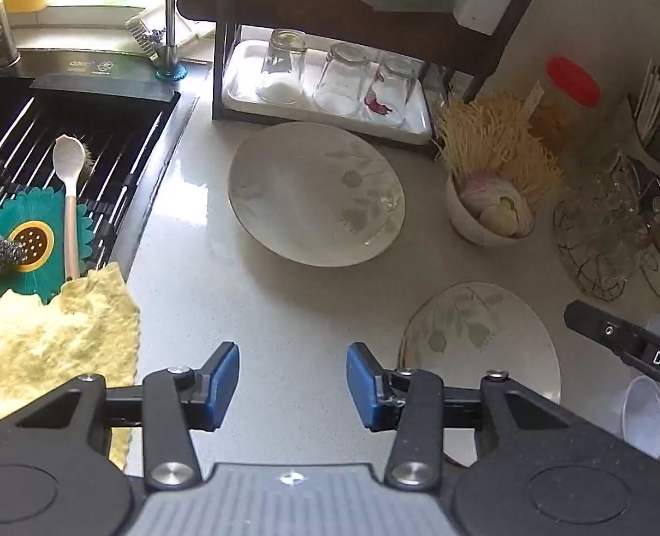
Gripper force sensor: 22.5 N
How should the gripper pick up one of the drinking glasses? Grip it gently around its sides and lift it straight up, since it could break or knock the glasses beside it.
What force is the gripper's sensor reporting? 22.5 N
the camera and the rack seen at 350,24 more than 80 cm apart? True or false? False
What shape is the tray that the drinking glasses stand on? Rectangular with rounded corners
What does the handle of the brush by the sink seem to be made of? Wood
